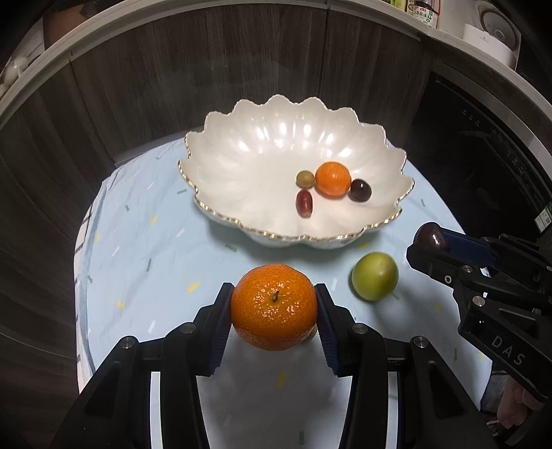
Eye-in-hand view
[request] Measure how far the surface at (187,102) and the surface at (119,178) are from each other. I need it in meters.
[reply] Looks like 0.25 m.
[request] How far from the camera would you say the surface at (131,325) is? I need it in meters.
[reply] It's roughly 0.17 m from the lens.
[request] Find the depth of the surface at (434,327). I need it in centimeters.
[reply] About 17 cm.
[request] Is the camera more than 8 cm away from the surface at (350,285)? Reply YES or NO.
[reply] YES
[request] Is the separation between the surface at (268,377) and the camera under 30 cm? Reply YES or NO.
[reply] YES
